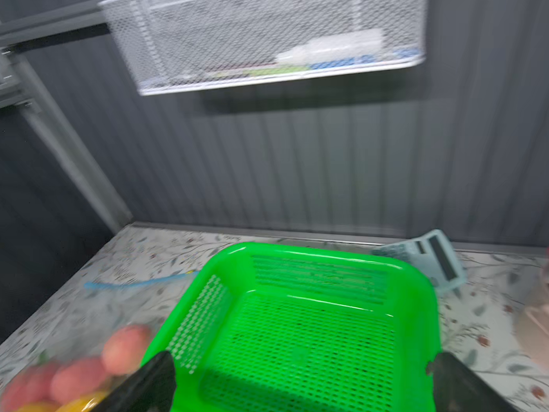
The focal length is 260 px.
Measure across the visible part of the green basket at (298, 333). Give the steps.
Real span ≈ 38.3 cm
Opposite edges: (148, 349), (440, 349)
Span in pixels = 440 - 148 = 292 px
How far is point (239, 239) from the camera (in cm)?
65.3
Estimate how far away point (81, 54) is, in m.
0.52
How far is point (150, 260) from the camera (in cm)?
65.5
